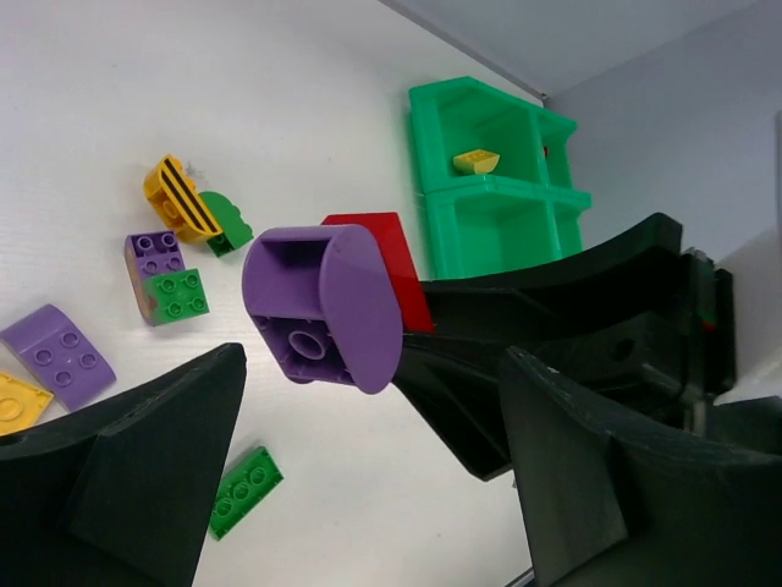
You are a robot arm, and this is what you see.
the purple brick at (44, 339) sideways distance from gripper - Left 19.0 cm.
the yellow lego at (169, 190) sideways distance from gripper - Left 14.2 cm.
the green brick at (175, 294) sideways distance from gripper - Left 13.1 cm.
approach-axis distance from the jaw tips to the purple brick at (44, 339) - 7.1 cm.
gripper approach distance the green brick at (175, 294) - 11.5 cm.
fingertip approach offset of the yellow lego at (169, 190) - 17.8 cm.
